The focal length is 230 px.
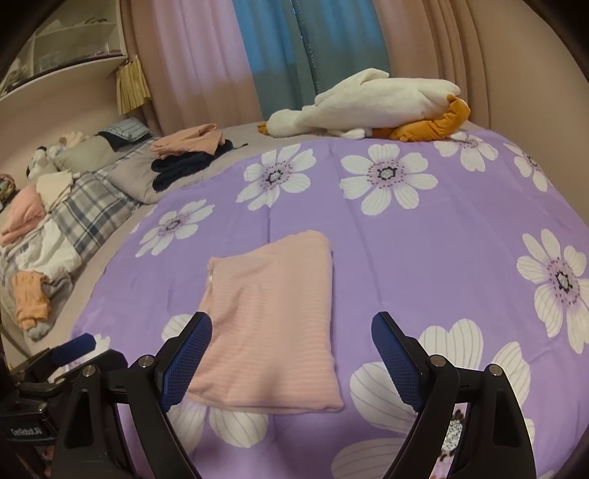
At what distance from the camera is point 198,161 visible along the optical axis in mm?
718

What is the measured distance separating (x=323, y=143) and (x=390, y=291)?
1.620 ft

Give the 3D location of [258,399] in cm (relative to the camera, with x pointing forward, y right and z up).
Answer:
(18.6, -3.4, -14.3)

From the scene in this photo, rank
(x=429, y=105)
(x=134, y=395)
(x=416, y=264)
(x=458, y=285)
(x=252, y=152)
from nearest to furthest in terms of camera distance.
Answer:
(x=134, y=395)
(x=458, y=285)
(x=416, y=264)
(x=429, y=105)
(x=252, y=152)

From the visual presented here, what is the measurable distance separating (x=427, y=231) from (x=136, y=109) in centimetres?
195.7

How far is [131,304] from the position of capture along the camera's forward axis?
371 millimetres

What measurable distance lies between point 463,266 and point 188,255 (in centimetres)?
51.8

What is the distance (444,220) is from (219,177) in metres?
0.661

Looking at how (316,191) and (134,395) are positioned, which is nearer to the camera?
(134,395)

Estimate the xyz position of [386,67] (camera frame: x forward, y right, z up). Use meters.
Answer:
(0.927, 0.549, 1.098)

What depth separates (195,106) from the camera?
1.224 metres

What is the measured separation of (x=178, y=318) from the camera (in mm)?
317

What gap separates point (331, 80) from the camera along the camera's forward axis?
3.396 ft

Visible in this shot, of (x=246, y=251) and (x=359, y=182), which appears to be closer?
(x=246, y=251)

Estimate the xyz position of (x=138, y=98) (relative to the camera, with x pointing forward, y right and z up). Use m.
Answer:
(1.011, -1.078, 1.071)

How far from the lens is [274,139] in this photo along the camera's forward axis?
0.866m

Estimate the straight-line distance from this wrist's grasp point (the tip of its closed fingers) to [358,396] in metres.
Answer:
0.134

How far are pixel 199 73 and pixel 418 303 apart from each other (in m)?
1.700

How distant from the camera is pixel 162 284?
1.303ft

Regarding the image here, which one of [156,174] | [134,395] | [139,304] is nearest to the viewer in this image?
[134,395]

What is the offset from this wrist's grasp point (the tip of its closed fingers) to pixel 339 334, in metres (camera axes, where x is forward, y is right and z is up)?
(0.121, 0.052, -0.058)

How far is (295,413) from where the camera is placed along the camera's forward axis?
18.5 cm

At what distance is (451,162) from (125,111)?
1.954 meters

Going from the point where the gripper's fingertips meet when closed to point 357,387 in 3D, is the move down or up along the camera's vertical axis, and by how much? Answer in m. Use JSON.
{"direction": "down", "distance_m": 0.098}

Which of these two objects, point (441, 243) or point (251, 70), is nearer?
point (441, 243)

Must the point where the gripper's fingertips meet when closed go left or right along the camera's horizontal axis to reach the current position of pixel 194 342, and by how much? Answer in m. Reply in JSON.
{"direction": "left", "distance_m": 0.045}

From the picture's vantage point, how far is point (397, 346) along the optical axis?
8.1 centimetres
